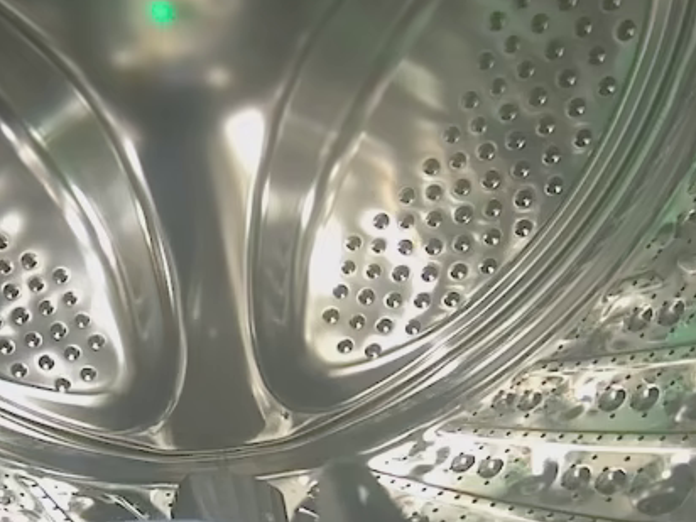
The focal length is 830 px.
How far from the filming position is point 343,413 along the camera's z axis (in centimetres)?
50.1

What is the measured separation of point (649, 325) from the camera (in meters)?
0.435

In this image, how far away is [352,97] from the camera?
44.1 centimetres

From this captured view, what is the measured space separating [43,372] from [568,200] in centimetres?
30.5

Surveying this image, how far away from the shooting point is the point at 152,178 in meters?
0.423

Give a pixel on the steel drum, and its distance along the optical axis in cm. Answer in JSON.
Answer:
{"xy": [179, 173], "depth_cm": 42.5}

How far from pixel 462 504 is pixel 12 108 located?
29.8cm

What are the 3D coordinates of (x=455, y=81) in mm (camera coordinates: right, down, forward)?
(50, -88, 456)

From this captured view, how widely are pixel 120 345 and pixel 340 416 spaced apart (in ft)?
0.453

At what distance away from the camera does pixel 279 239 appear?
0.457 m

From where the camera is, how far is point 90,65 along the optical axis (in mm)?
397

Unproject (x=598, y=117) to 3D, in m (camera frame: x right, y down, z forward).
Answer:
(0.126, -0.072, 0.482)

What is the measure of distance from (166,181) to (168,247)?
3.5 centimetres

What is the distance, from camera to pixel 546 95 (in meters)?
0.473

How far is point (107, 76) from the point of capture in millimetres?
400
